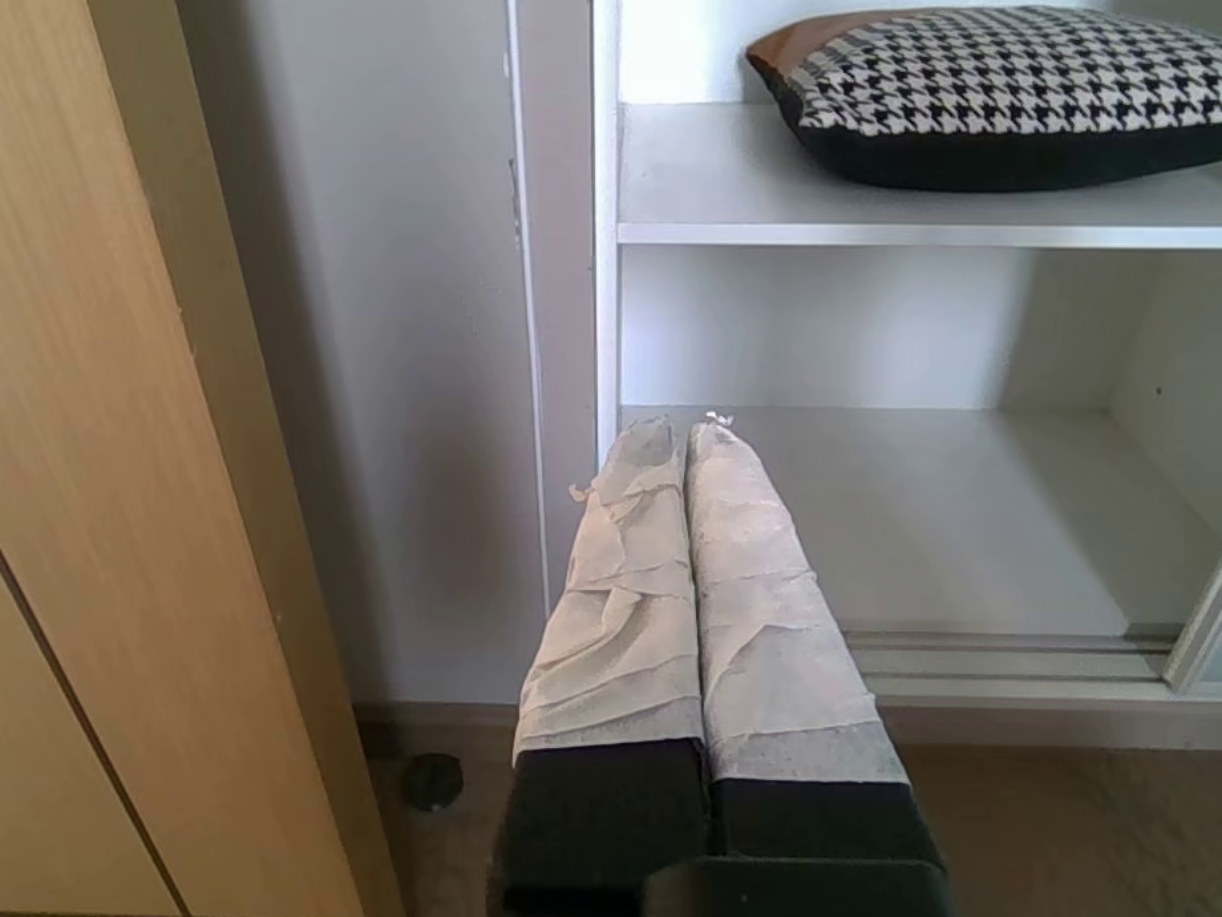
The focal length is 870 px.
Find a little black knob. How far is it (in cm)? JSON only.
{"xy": [433, 783], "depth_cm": 89.6}
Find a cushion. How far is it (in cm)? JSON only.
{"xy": [1047, 93], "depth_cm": 69.2}
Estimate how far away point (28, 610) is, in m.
0.376
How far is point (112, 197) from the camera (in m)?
0.247
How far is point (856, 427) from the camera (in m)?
1.294
